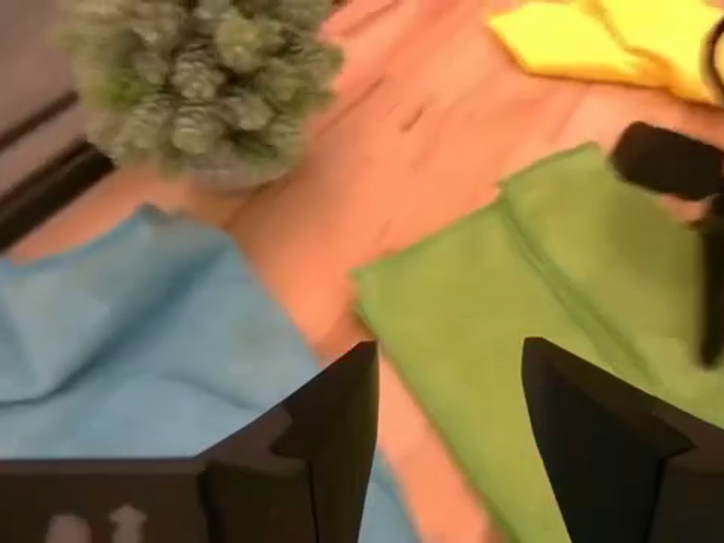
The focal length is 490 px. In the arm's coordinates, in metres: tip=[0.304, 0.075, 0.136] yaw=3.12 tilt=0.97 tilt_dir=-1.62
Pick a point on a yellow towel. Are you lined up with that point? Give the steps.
Yellow towel: pixel (595, 39)
Spot straight below the gripper: (410, 497)
Gap right in the picture ≈ 0.161 m
Gap up in the picture ≈ 0.363 m
Picture right, in the arm's axes = (cos(yaw), sin(yaw)) = (cos(3.12), sin(3.12)) = (-1.000, 0.022)
Picture up, in the arm's axes = (-sin(yaw), cos(yaw)) = (-0.022, -1.000)
Move = gap right × picture right + gap up × picture up = 0.161 × (-1.000, 0.022) + 0.363 × (-0.022, -1.000) = (-0.169, -0.359) m
Target = tip + move = (0.304, 0.075) + (-0.169, -0.359) = (0.135, -0.284) m
Length of the move = √((-0.169)² + (-0.359)²) = 0.397 m
Lined up (within 0.02 m)? 0.397 ≥ 0.02, so no
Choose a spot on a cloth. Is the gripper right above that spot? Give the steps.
Cloth: pixel (564, 266)
Spot straight below the gripper: (410, 497)
Gap right in the picture ≈ 0.094 m
Gap up in the picture ≈ 0.129 m
Picture right, in the arm's axes = (cos(yaw), sin(yaw)) = (cos(3.12), sin(3.12)) = (-1.000, 0.022)
Picture up, in the arm's axes = (-sin(yaw), cos(yaw)) = (-0.022, -1.000)
Move = gap right × picture right + gap up × picture up = 0.094 × (-1.000, 0.022) + 0.129 × (-0.022, -1.000) = (-0.097, -0.127) m
Target = tip + move = (0.304, 0.075) + (-0.097, -0.127) = (0.207, -0.052) m
Length of the move = √((-0.097)² + (-0.127)²) = 0.160 m
Lined up (within 0.02 m)? 0.160 ≥ 0.02, so no
